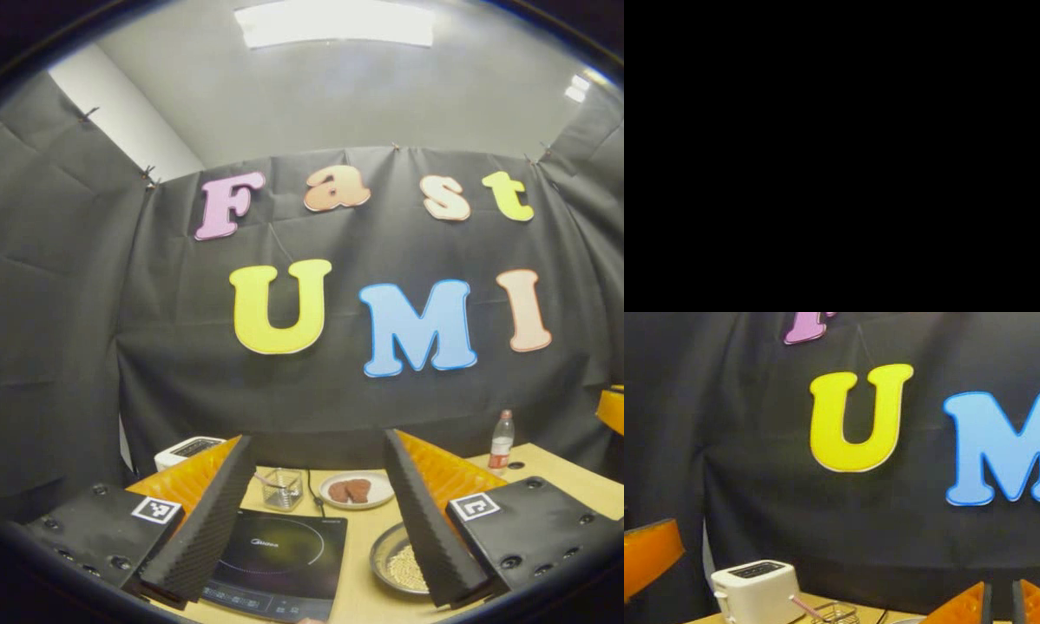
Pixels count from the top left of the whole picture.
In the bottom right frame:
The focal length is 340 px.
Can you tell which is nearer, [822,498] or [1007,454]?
[1007,454]

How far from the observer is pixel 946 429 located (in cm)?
77.5

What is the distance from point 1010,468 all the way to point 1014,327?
42.4 centimetres

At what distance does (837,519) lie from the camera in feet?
3.07

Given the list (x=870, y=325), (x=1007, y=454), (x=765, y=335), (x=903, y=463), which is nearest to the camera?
(x=1007, y=454)

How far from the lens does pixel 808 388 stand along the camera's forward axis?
39.43 inches

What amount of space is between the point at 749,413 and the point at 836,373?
31.4 centimetres

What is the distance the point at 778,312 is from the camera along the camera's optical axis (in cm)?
106.1

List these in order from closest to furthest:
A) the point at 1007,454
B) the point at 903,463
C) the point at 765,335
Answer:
the point at 1007,454
the point at 903,463
the point at 765,335

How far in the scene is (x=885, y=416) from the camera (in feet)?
2.85

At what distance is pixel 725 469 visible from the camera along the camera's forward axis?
106.4 centimetres

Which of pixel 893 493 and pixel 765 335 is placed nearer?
pixel 893 493

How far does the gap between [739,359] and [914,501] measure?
78.2cm

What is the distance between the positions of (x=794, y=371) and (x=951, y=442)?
56.1 centimetres

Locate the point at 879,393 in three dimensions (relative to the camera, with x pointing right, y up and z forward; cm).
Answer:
(12.3, 22.8, 88.8)

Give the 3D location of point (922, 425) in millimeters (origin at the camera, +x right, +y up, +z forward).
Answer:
(225, 122, 813)

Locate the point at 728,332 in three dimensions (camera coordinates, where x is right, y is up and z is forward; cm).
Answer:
(-42.7, 51.1, 109.7)

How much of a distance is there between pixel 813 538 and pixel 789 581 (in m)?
0.20

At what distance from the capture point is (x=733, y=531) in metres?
1.05

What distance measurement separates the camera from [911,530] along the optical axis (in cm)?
81.5

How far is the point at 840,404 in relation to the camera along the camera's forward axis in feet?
3.10

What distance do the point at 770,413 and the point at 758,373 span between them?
0.522ft

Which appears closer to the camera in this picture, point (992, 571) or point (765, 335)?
point (992, 571)
